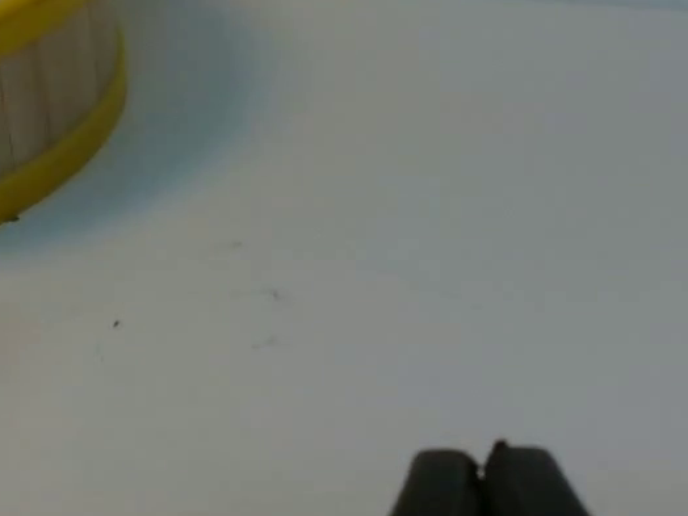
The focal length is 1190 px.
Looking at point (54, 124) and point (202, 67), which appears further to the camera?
point (202, 67)

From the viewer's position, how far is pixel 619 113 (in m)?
0.490

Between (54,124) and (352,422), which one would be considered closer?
(352,422)

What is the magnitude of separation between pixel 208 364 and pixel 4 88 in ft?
0.391

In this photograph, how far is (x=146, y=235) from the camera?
1.359 feet

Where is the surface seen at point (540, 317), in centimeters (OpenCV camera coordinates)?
(6.3, 1.9, 38.1)

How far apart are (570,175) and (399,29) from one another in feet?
0.453

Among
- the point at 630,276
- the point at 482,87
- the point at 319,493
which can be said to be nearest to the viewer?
the point at 319,493

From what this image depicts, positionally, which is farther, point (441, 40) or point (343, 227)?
point (441, 40)

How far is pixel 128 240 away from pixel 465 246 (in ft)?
0.378

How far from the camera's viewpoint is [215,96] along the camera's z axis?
0.497 meters

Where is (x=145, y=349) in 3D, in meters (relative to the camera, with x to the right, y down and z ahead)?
(-0.060, 0.028, 0.366)

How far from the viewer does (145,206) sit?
43.0 cm

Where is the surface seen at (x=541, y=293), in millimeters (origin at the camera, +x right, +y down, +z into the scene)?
(66, 12, 392)

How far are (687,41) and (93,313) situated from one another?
0.314m

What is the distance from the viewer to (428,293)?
0.391m

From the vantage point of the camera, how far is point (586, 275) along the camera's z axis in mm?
400

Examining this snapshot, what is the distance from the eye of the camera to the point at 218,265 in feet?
1.318

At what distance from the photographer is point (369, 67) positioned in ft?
1.704

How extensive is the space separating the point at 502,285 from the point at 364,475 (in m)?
0.097

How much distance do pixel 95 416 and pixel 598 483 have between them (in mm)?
142

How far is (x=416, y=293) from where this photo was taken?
0.391 metres

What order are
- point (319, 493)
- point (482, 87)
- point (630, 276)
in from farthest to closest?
point (482, 87) → point (630, 276) → point (319, 493)
